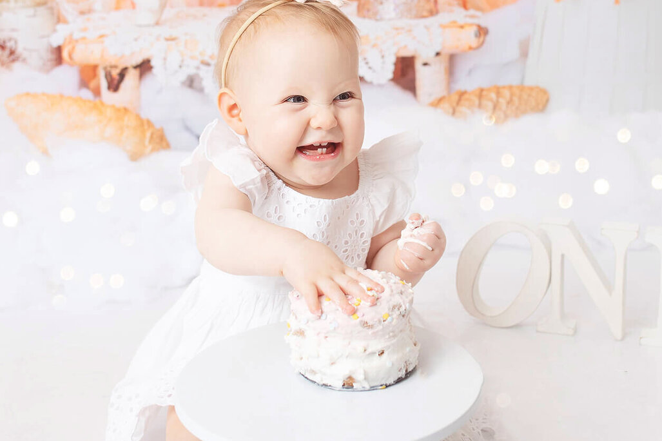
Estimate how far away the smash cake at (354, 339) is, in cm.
123.9
